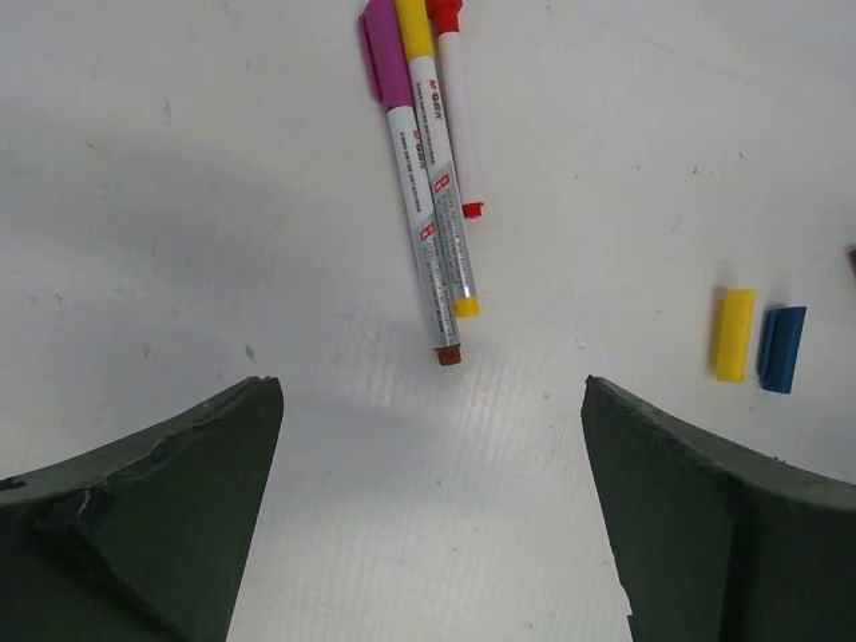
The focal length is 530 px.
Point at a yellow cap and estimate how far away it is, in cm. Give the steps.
Location: (736, 308)
Endpoints: (728, 381), (739, 290)
Apparent size = √((739 - 728)² + (381 - 290)²) = 92 px
Actual size ≈ 4.1 cm
Depth = focal length · actual size / apparent size = 530 · 4.1 / 92 = 23.6 cm
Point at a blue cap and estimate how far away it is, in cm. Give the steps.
Location: (783, 321)
Endpoints: (770, 391), (786, 308)
Apparent size = √((786 - 770)² + (391 - 308)²) = 85 px
Actual size ≈ 3.9 cm
Depth = focal length · actual size / apparent size = 530 · 3.9 / 85 = 24.3 cm
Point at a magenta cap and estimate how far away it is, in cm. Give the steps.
Location: (379, 20)
Endpoints: (364, 59), (403, 51)
Apparent size = √((403 - 364)² + (59 - 51)²) = 40 px
Actual size ≈ 1.6 cm
Depth = focal length · actual size / apparent size = 530 · 1.6 / 40 = 21.2 cm
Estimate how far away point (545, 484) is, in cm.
22.0
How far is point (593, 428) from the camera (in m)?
0.139
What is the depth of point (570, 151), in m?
0.223
